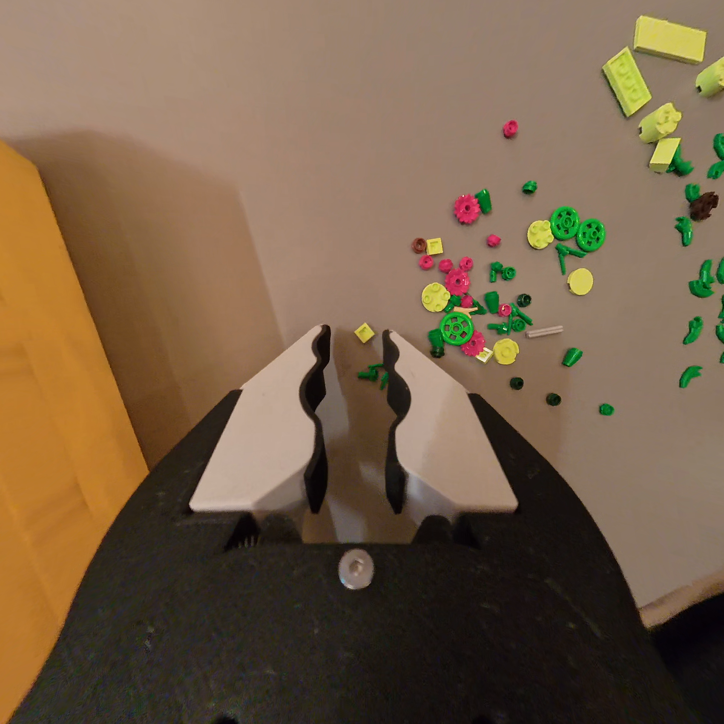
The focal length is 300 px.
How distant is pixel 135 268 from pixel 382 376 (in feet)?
0.435

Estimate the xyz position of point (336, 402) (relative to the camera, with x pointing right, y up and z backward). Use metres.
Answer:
(-0.014, -0.022, -0.168)

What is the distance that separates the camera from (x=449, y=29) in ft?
0.524

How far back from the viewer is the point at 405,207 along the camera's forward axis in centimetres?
16.5

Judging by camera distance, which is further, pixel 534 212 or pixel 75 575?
pixel 534 212

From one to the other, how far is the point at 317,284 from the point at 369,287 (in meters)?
0.028

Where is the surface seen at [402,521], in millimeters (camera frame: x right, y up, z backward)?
(24, -96, -182)

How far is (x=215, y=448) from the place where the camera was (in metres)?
0.076

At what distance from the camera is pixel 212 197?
147 millimetres

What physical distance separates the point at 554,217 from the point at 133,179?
0.726 feet

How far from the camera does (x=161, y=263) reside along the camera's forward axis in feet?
0.478

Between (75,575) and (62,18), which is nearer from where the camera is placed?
(75,575)

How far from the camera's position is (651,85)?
0.184 meters

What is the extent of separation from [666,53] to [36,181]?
0.340 meters

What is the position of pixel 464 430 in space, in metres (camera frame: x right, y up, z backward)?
(0.028, -0.018, -0.082)

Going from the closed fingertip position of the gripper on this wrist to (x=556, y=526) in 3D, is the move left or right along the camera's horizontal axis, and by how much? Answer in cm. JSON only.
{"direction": "right", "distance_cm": 3.8}

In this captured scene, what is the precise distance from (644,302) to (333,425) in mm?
216

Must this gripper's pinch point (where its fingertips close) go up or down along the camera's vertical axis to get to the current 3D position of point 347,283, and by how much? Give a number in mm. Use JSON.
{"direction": "up", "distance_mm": 28}

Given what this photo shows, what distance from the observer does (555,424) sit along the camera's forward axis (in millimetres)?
195

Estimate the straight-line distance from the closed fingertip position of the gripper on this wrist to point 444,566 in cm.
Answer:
11.4

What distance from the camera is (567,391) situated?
0.639 feet

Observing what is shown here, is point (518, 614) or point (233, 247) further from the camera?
point (233, 247)

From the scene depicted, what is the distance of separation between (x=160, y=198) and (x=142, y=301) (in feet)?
0.160

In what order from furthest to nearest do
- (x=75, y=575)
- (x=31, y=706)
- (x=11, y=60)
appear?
(x=11, y=60)
(x=75, y=575)
(x=31, y=706)

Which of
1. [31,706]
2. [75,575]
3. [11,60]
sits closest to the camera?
[31,706]

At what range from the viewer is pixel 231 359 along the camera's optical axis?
15.6 cm

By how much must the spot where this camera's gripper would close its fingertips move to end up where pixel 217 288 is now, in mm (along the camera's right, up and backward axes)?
(-72, 22, 1)
